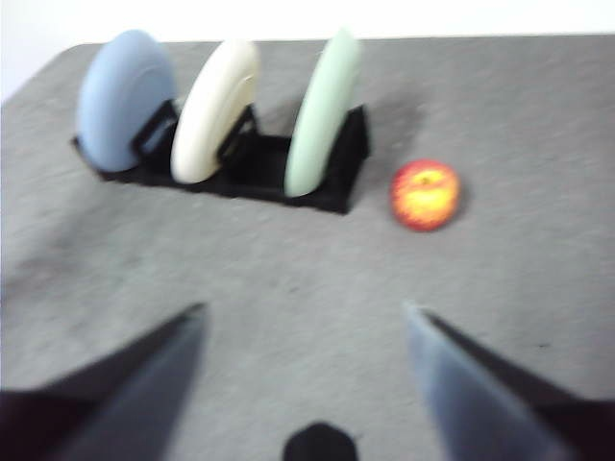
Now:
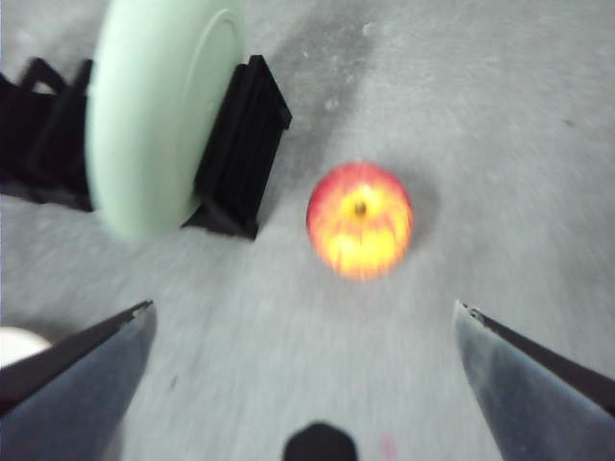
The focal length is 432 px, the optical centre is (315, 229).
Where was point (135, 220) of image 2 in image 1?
[304, 166]
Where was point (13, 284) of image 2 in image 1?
[175, 237]
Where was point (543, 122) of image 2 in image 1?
[534, 157]
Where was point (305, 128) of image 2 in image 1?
[380, 157]
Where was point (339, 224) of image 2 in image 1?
[411, 189]
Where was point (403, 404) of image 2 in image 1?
[449, 300]
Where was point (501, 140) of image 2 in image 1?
[509, 165]
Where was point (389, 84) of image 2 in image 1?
[437, 135]
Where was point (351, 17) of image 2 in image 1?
[411, 101]
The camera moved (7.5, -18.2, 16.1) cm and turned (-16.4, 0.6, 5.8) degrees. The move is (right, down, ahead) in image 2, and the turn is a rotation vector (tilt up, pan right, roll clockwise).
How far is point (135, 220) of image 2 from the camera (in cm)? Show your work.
Same point in image 1: (304, 166)
Lens distortion: small
With the camera's turn undone = (304, 166) rotated by (16.4, -0.6, -5.8) degrees = (285, 32)
Disparity in y = 32 - 220 = -188 px
Pixels from centre = 32 - 229 = -197 px
Depth = (focal length * move down - pixels from centre * move ahead) / disparity = (432 * (-18.2) - (-197) * 16.1) / (-188) = (-7862.4 - (-3171.7)) / (-188) = -4690.7 / (-188) = 25.0 cm
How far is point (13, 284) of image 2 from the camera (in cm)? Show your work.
Same point in image 1: (175, 237)
Lens distortion: small
With the camera's turn undone = (175, 237) rotated by (16.4, -0.6, -5.8) degrees = (161, 126)
Disparity in y = 126 - 284 = -158 px
Pixels from centre = 126 - 229 = -103 px
Depth = (focal length * move down - pixels from centre * move ahead) / disparity = (432 * (-18.2) - (-103) * 16.1) / (-158) = (-7862.4 - (-1658.3)) / (-158) = -6204.1 / (-158) = 39.3 cm
